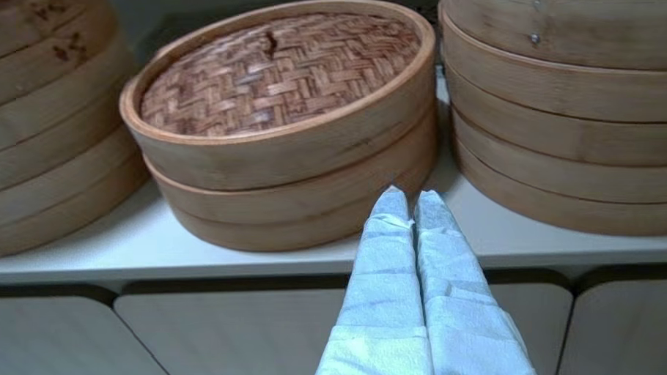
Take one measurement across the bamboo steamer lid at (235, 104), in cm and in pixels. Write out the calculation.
True span ~ 23.4 cm
Opposite edges: (130, 128), (432, 61)
Apparent span = sqrt((432 - 130)**2 + (128 - 61)**2) = 309 px
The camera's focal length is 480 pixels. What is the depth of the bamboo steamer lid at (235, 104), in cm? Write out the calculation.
Depth = focal length * true span / apparent span = 480 * 23.4 / 309 = 36.3 cm
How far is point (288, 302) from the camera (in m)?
0.420
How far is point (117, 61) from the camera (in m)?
0.441
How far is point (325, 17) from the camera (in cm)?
46.4
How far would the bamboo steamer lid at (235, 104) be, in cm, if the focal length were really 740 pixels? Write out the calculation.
Depth = focal length * true span / apparent span = 740 * 23.4 / 309 = 56.0 cm
